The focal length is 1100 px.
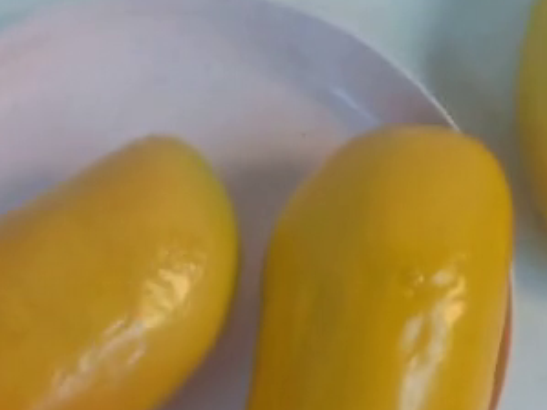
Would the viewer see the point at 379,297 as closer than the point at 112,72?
Yes

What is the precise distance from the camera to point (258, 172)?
0.335m

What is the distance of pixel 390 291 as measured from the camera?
0.858 ft

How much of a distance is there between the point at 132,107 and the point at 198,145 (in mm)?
24

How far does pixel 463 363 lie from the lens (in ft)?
0.853

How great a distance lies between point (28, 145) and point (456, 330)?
147 mm

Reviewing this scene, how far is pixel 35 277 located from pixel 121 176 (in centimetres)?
3.6

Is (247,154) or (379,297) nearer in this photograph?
(379,297)

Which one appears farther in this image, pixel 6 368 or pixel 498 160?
pixel 498 160

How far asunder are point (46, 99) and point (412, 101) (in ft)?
0.364

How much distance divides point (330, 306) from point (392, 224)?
2.5 cm

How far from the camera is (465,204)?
0.893 ft

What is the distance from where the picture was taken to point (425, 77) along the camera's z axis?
349 millimetres

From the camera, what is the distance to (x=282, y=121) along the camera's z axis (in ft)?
1.118

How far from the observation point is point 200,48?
1.129 feet

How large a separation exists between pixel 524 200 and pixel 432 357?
9.5 cm

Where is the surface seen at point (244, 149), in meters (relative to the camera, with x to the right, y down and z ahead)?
(-0.009, -0.017, 0.338)

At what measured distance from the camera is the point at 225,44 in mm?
344

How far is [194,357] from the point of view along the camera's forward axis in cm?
28.3

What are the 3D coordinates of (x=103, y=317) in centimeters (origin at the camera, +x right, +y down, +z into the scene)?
(-4.1, 2.7, 26.7)

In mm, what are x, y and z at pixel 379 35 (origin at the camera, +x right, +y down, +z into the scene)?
(34, -54, 353)
